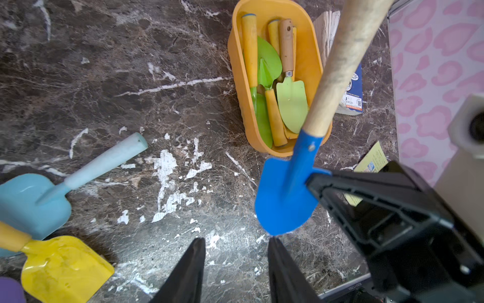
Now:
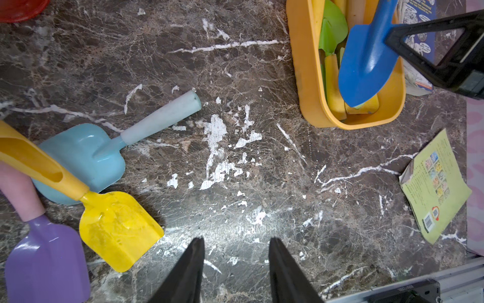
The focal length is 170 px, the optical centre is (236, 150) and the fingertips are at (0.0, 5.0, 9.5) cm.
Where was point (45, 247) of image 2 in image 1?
out of view
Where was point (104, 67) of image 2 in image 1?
[46, 115]
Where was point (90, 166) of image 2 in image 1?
[33, 214]
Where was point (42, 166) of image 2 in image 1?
out of view
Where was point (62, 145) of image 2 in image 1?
[1, 197]
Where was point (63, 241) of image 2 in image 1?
out of view
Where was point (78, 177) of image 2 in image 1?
[17, 227]
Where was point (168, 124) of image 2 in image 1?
[114, 165]
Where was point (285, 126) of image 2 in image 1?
[234, 153]
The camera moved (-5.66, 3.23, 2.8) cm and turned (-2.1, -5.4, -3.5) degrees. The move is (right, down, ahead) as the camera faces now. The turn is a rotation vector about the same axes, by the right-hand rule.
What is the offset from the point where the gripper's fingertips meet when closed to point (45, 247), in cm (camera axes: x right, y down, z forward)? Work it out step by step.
In image 1: out of view, so can't triangulate
Depth by eye ≈ 18.7 cm
Right of the camera ≈ -21.2 cm
Down from the camera ≈ 10.0 cm
From the fingertips = (right, down, depth) - fingertips = (-21.2, 10.0, 18.7) - (0.0, 5.0, 9.5) = (-21.2, 5.0, 9.2) cm
Is that point where the fingertips would close? no
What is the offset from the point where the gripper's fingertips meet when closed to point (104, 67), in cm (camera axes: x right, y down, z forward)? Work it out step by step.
In image 1: (46, 115)
Lens distortion: small, but non-square pixels can throw off triangulation
Depth by eye ≈ 21.3 cm
Right of the camera ≈ -16.6 cm
Down from the camera ≈ -9.9 cm
From the fingertips = (right, down, depth) - fingertips = (-16.6, -9.9, 21.3) - (0.0, 5.0, 9.5) = (-16.6, -14.9, 11.8) cm
Is that point where the fingertips would close? no
